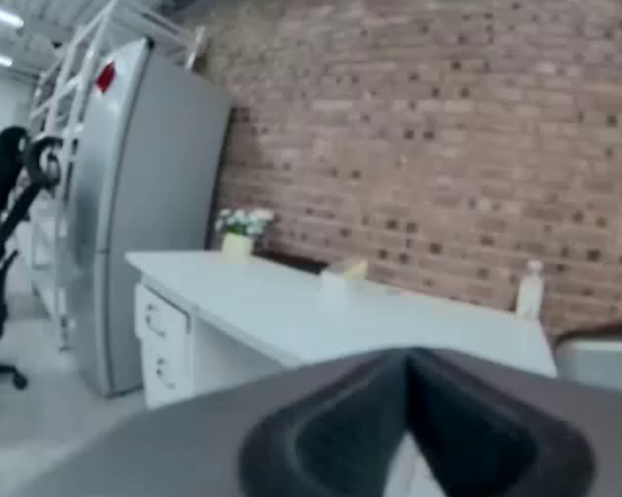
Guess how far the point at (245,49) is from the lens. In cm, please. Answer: about 151.4 cm
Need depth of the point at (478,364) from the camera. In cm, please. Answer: about 8.1 cm
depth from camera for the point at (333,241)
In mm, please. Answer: about 1198 mm
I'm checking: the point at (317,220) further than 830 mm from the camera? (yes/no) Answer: yes
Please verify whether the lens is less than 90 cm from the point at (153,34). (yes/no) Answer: no
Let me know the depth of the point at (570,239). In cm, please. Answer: about 69.5 cm
